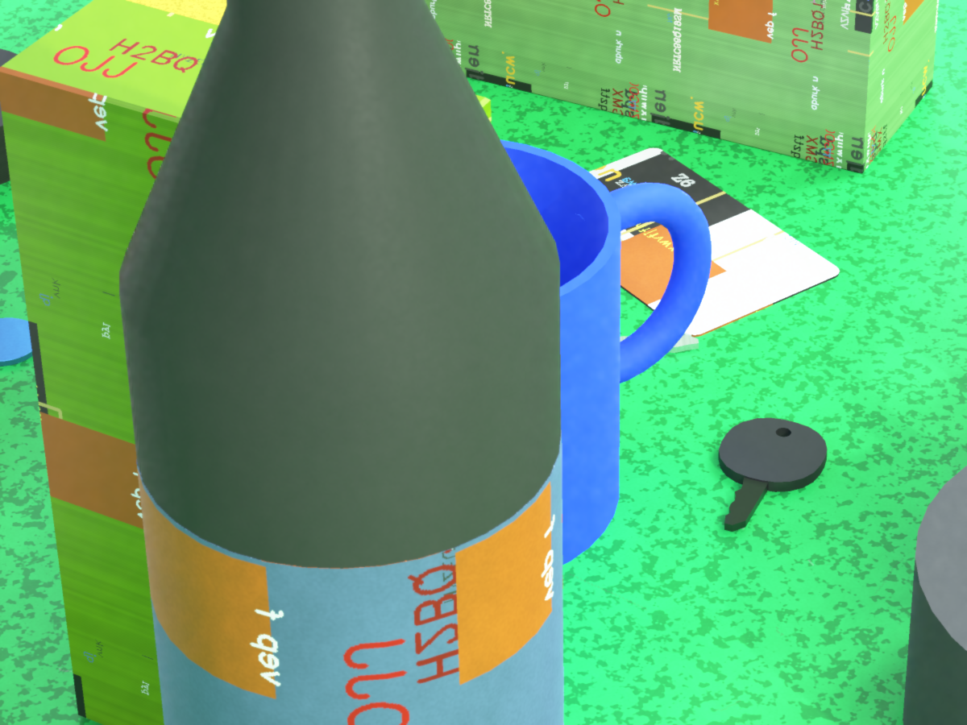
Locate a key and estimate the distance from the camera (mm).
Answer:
[768,462], 787 mm

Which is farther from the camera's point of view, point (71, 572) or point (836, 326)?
point (836, 326)

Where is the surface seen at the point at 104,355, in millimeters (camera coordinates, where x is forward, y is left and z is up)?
(646, 80, 1)

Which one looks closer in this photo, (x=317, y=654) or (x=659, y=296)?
(x=317, y=654)

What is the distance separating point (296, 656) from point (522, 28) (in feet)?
1.426

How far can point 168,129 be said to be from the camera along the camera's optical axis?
0.602 m

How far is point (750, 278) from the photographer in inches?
33.91

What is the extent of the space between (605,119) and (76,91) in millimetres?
347

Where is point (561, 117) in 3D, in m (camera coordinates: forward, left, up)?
(0.938, -0.024, 0.075)

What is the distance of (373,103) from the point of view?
0.492m

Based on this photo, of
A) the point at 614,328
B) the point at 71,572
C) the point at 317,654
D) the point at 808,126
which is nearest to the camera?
the point at 317,654

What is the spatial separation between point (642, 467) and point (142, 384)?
0.941 ft

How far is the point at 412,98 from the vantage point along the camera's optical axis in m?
0.496

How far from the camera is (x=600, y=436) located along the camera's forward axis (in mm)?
751

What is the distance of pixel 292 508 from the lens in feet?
1.687

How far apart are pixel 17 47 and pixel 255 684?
48.0cm

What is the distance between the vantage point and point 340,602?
52.5cm

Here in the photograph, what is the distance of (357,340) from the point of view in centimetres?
49.8
